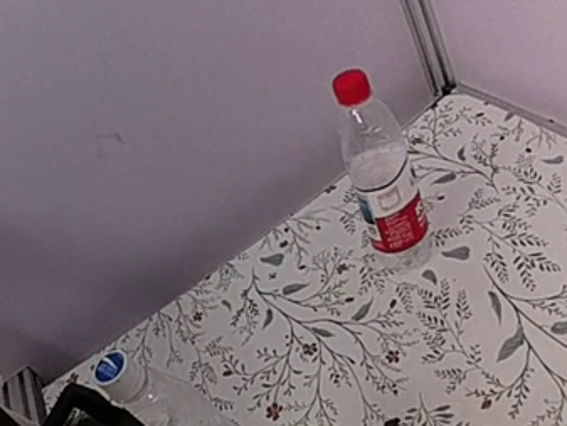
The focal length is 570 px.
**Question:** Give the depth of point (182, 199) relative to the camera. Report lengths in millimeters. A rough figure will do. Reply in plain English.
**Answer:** The z-distance from the camera to point (182, 199) is 732 millimetres.

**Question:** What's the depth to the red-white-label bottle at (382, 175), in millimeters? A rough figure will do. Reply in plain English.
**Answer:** The red-white-label bottle at (382, 175) appears at a camera distance of 523 millimetres.

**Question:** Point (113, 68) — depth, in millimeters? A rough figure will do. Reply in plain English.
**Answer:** Judging by eye, point (113, 68) is 613 millimetres from the camera.

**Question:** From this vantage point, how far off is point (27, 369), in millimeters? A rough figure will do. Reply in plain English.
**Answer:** The distance between the lens and point (27, 369) is 728 millimetres.

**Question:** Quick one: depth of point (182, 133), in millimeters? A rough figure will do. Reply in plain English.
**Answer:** The z-distance from the camera to point (182, 133) is 691 millimetres.

